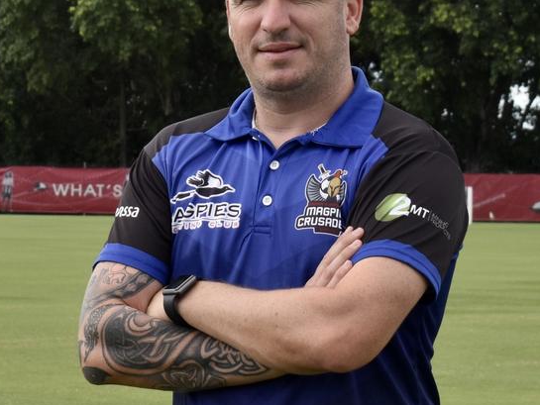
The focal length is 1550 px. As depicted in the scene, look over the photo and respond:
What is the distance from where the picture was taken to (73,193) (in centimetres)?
5478

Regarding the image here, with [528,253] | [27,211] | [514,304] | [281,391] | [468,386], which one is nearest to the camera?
[281,391]

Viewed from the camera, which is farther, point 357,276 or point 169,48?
point 169,48

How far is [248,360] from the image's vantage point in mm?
3377

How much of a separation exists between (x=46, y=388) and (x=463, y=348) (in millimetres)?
4248

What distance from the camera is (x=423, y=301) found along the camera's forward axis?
11.3 ft

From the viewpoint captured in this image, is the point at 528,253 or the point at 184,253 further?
the point at 528,253

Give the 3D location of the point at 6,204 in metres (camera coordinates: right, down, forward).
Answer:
(-9.23, 0.07, 53.99)

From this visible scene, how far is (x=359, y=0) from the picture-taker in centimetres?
370

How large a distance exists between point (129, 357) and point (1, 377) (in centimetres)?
794

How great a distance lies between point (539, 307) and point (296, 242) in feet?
48.9

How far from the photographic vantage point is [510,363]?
1268 centimetres

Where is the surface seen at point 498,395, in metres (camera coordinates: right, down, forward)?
(1.59, 1.34, 10.91)

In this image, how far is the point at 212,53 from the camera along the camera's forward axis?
207ft

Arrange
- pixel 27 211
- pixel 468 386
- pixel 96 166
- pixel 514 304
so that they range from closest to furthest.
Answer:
1. pixel 468 386
2. pixel 514 304
3. pixel 27 211
4. pixel 96 166

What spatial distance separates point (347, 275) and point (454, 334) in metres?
11.5

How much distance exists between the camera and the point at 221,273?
3.48 m

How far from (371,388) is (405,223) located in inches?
14.7

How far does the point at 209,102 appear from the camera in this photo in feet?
209

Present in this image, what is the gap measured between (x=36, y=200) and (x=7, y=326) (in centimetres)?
3996

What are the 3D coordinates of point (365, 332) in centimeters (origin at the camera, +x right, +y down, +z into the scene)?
(20, 28, 332)

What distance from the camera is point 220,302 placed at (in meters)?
3.43

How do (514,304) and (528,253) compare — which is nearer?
(514,304)
